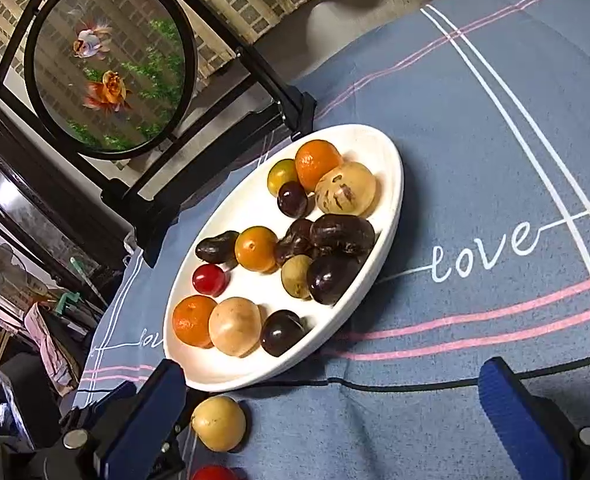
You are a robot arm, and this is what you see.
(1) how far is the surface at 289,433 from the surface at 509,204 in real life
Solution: 0.187 m
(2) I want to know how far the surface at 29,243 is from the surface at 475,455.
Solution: 2.154 m
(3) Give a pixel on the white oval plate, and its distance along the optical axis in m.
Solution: 386,229, 0.191 m
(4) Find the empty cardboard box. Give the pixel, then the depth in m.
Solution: no empty cardboard box in this image
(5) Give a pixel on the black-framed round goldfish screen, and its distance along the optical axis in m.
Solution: 111,66, 0.420 m
